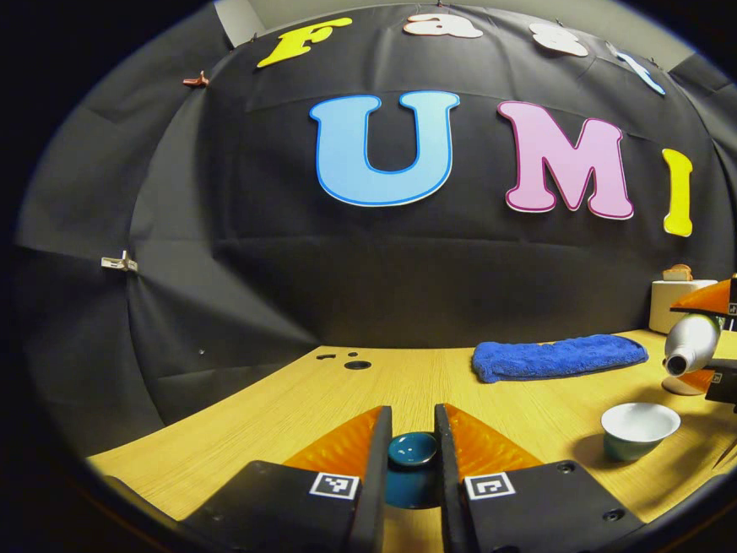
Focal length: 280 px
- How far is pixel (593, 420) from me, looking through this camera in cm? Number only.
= 19.0
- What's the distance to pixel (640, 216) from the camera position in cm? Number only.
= 40.6
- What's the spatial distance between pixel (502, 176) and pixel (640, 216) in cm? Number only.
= 41.2
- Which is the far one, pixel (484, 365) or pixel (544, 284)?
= pixel (544, 284)
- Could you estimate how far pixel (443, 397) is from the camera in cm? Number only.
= 34.5
